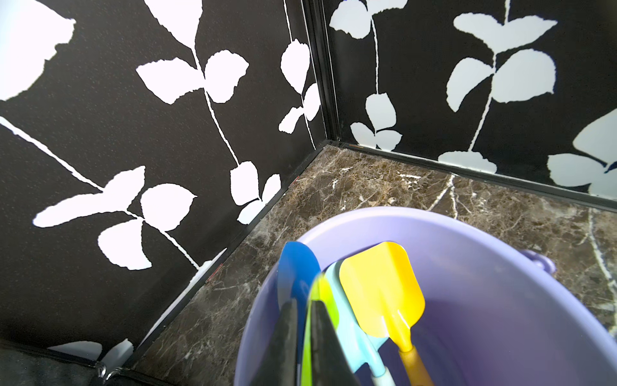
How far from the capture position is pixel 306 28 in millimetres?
475

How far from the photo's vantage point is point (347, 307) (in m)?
0.201

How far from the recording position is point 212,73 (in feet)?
1.141

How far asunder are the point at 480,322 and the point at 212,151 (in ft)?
1.333

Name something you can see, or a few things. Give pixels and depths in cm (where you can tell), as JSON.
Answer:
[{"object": "yellow spade", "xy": [380, 288], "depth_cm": 19.7}, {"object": "pale-blue scoop", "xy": [350, 320], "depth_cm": 19.7}, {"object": "blue spade", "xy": [297, 268]}]

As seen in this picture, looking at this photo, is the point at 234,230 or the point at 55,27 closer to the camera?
the point at 55,27

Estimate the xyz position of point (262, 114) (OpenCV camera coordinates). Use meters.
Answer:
(-0.084, -0.139, 0.445)

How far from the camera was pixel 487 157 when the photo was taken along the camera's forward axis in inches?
17.58

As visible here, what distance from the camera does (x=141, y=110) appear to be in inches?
11.43

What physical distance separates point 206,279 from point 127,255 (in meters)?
0.136

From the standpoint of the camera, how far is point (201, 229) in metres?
0.408

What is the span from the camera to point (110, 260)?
0.308m

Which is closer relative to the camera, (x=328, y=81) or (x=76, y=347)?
(x=76, y=347)

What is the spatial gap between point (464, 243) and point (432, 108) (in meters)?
0.377

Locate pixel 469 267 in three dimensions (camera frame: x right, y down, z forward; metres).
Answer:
(0.131, 0.059, 0.170)

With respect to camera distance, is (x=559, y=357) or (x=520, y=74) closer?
(x=559, y=357)

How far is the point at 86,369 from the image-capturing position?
283 millimetres

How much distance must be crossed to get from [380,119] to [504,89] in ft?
0.761
